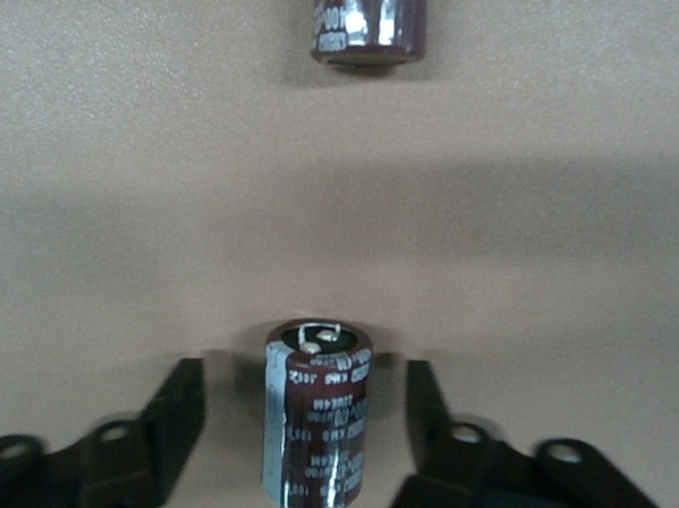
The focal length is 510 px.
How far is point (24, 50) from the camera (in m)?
0.145
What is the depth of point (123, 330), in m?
0.158
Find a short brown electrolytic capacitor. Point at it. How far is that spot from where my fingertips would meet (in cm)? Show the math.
Where the fingertips would meet: at (303, 400), depth ~ 16.4 cm
Short brown electrolytic capacitor: at (317, 432), depth ~ 13.3 cm
Ahead = object depth - fingertip depth = 13.3 - 16.4 = -3.1 cm
Right of the fingertips ~ 0.6 cm
Down from the fingertips ~ -0.4 cm
Straight-line distance = sqrt(ahead**2 + right**2 + down**2) = sqrt((-3.1)**2 + 0.6**2 + (-0.4)**2) = 3.2 cm
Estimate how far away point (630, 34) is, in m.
0.146
